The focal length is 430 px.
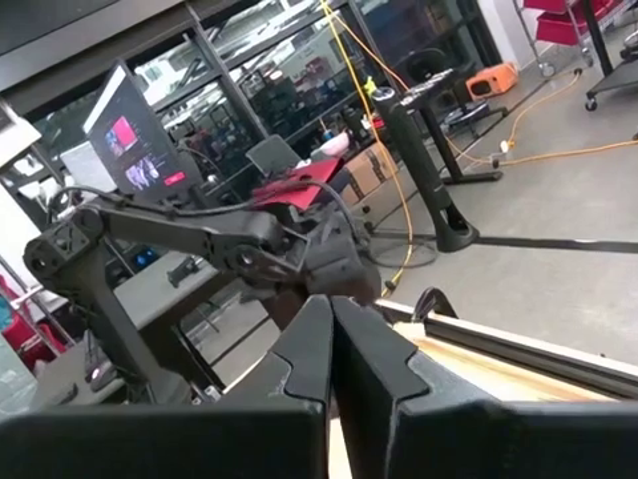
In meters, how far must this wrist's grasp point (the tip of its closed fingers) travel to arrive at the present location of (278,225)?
0.37

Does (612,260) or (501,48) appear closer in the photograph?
(612,260)

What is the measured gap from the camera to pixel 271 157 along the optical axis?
340.7 centimetres

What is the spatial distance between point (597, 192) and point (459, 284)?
0.86 meters

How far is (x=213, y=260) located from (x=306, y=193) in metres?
1.88

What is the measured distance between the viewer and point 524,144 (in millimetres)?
3322

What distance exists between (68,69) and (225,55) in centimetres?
119.0

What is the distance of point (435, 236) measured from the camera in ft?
9.17

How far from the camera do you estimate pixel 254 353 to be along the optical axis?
8.900 ft

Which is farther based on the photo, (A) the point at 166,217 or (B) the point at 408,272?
(B) the point at 408,272

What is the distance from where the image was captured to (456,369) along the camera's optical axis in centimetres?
56.0

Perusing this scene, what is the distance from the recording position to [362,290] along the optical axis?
0.45 metres

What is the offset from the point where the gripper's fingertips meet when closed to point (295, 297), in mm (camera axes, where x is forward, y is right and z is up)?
(352, -30, -43)

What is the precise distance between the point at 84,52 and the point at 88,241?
3.24 metres

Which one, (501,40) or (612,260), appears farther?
(501,40)

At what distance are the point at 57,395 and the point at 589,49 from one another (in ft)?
15.69

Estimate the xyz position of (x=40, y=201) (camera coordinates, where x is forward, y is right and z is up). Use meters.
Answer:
(2.905, -1.959, 0.266)

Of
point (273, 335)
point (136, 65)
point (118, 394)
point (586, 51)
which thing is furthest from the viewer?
point (586, 51)

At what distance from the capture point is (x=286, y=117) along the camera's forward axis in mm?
3747

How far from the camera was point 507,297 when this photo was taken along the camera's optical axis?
1.95m

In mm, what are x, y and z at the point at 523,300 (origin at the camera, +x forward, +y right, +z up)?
(1882, 866, -258)

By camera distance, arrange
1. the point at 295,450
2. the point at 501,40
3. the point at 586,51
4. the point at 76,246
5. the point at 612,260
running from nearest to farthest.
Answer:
1. the point at 295,450
2. the point at 76,246
3. the point at 612,260
4. the point at 586,51
5. the point at 501,40

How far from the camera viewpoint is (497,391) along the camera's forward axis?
1.639 ft

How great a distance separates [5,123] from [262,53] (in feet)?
6.61

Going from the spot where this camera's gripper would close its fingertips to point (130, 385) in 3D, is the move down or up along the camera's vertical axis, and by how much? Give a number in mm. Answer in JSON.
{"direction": "down", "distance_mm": 175}

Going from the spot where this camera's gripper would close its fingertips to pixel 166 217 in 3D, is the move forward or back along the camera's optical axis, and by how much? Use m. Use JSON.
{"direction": "forward", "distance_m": 0.365}

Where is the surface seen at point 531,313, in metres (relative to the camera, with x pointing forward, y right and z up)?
(1.790, 0.855, -0.299)
